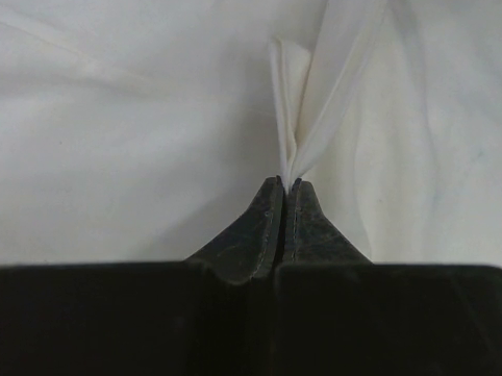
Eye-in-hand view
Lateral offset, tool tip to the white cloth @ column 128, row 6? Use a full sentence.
I need to move sideways to line up with the white cloth @ column 128, row 6, and the move is 7cm to the left.
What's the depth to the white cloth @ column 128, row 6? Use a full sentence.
The camera is separated from the white cloth @ column 128, row 6 by 17cm.
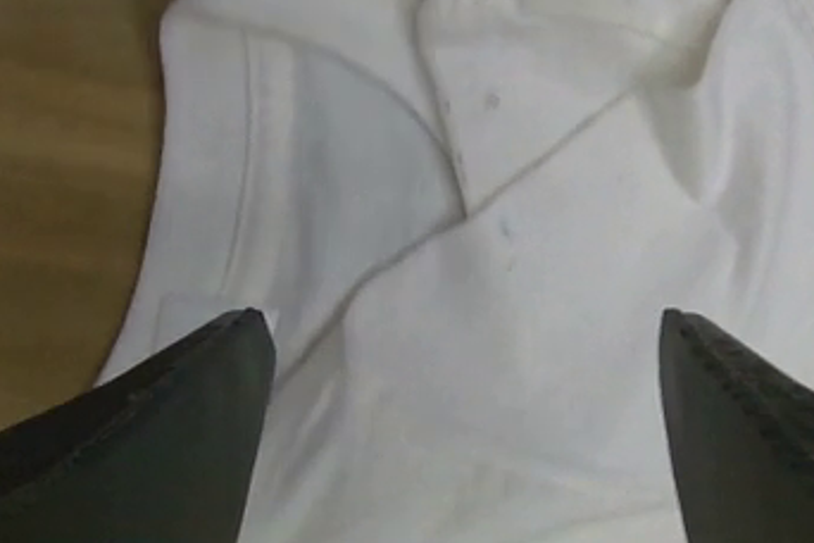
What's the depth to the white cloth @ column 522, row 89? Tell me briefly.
The camera is separated from the white cloth by 25cm.
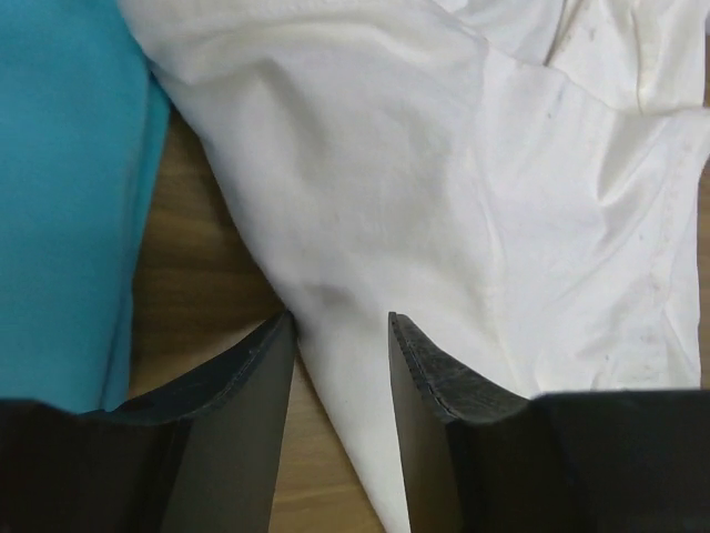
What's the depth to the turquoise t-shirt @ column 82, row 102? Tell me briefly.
The camera is separated from the turquoise t-shirt by 10cm.
